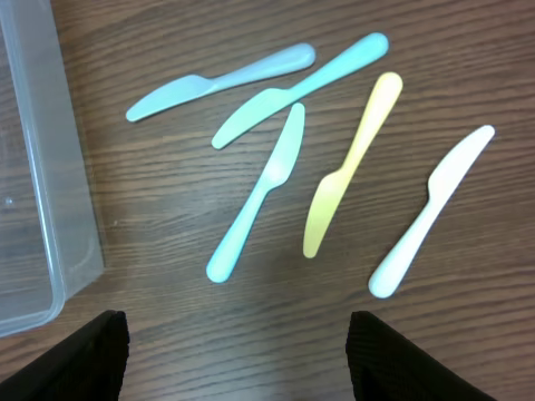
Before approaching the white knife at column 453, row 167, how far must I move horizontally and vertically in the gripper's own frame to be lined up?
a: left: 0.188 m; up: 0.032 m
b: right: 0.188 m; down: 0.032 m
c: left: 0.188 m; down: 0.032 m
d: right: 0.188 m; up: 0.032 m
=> b
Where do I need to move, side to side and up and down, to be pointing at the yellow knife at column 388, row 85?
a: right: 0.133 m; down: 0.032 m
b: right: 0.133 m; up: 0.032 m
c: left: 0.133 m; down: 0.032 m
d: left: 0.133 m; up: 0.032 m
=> b
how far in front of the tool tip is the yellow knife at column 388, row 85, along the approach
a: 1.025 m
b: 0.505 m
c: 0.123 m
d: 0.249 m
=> d
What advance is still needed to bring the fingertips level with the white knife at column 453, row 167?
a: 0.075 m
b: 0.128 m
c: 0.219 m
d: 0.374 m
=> c
